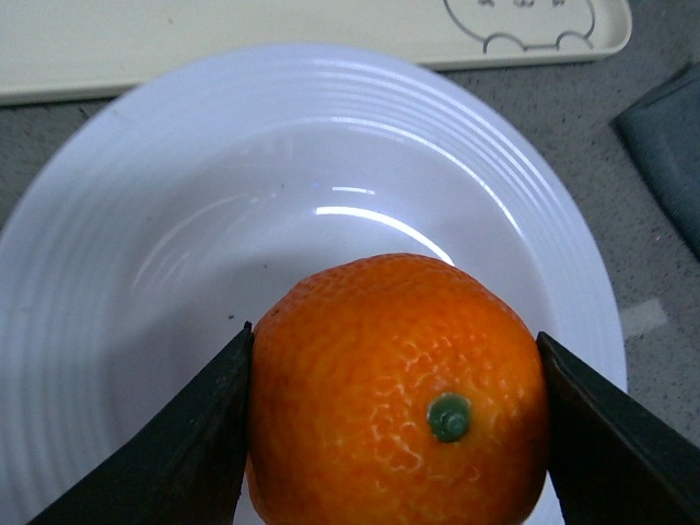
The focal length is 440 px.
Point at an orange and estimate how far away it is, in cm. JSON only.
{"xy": [377, 338], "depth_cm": 7.8}
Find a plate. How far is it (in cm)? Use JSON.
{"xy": [264, 166], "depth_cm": 15.7}
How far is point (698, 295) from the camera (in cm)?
25.2
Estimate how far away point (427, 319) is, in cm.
8.0
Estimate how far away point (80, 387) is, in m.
0.116
